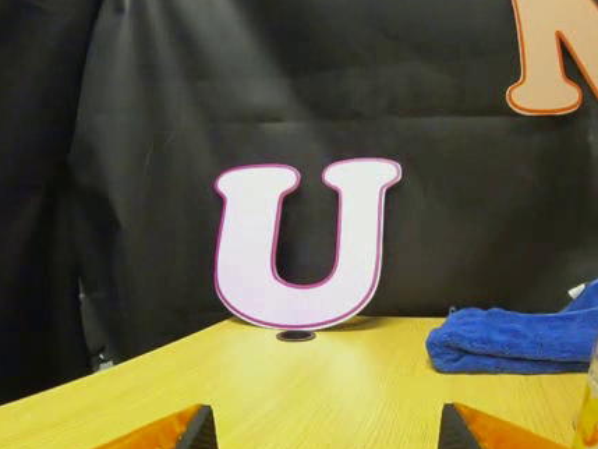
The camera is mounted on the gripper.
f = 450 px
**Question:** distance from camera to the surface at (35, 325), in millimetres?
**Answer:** around 672 mm

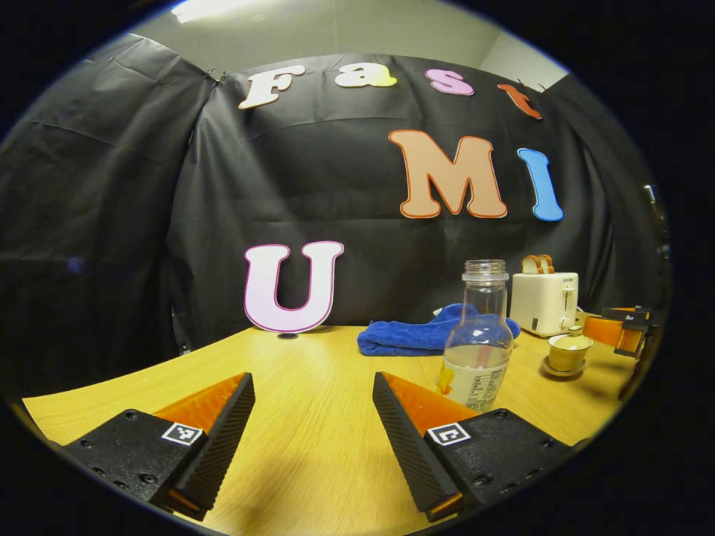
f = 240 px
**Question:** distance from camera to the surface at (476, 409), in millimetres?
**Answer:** around 145 mm

